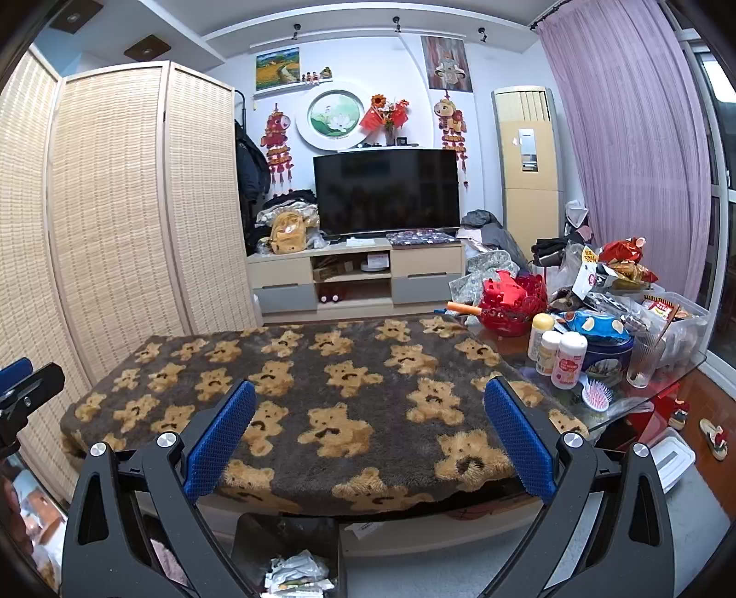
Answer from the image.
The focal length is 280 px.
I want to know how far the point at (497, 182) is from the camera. 2.02m
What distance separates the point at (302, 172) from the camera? 2.08m
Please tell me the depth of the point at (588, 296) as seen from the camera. 0.53m
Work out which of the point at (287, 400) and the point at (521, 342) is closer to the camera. the point at (287, 400)
